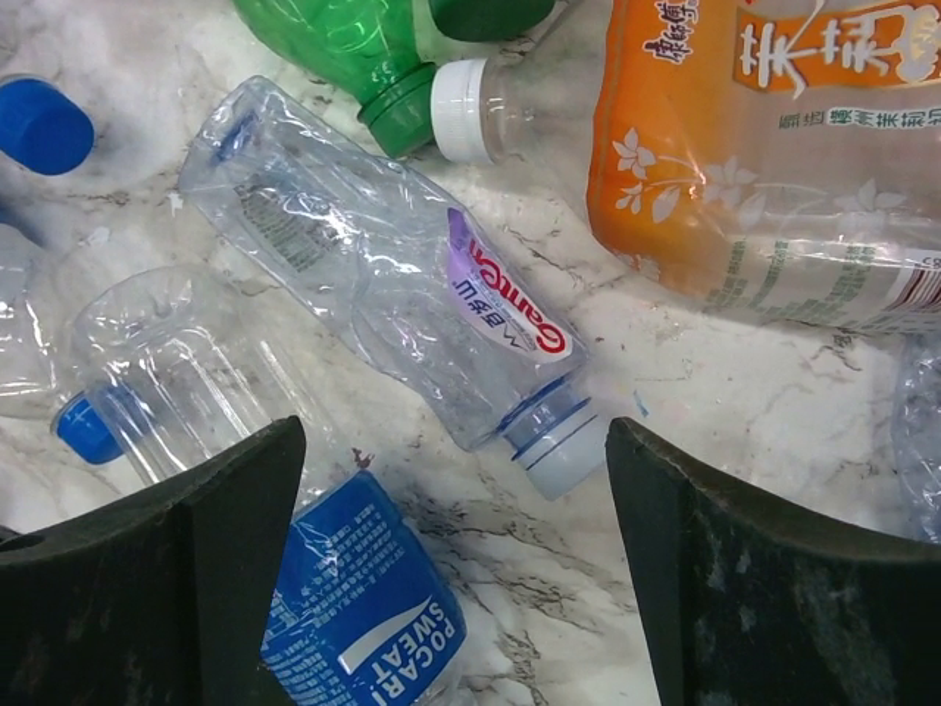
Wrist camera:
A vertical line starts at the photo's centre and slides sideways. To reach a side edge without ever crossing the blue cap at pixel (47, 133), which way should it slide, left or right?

right

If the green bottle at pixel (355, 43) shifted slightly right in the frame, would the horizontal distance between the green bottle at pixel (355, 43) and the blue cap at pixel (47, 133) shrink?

no

